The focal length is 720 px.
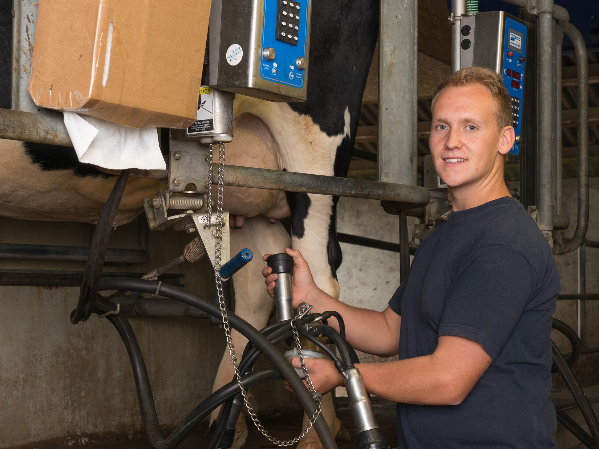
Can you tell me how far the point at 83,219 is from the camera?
241cm

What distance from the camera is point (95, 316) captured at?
9.12ft

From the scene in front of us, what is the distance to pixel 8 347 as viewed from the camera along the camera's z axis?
2.48 metres

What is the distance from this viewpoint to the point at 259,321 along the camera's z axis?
9.23 ft

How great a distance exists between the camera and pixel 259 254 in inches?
112

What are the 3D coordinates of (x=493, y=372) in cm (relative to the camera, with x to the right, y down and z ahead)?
(35, 27, 128)

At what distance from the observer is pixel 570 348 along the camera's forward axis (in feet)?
21.6

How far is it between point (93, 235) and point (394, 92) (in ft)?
3.59

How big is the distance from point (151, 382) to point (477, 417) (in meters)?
1.99

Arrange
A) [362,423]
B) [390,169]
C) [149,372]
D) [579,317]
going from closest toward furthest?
[362,423], [390,169], [149,372], [579,317]

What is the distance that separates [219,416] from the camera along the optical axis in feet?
4.81

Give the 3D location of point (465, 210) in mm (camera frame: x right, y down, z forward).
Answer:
(332, -28, 1421)

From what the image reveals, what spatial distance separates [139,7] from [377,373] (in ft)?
2.51

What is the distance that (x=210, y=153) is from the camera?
1.48 m

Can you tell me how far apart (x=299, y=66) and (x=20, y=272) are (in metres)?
1.48

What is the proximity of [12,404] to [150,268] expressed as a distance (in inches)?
30.9

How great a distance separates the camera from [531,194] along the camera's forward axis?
9.24 feet

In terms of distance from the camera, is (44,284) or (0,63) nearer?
(0,63)

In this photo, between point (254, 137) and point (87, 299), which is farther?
point (254, 137)

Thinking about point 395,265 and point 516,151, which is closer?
point 516,151

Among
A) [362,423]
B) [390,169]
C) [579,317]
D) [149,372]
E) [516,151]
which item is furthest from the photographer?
[579,317]

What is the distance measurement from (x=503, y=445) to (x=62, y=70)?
0.99m

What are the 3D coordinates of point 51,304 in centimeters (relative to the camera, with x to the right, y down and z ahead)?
(-89, 29, 262)
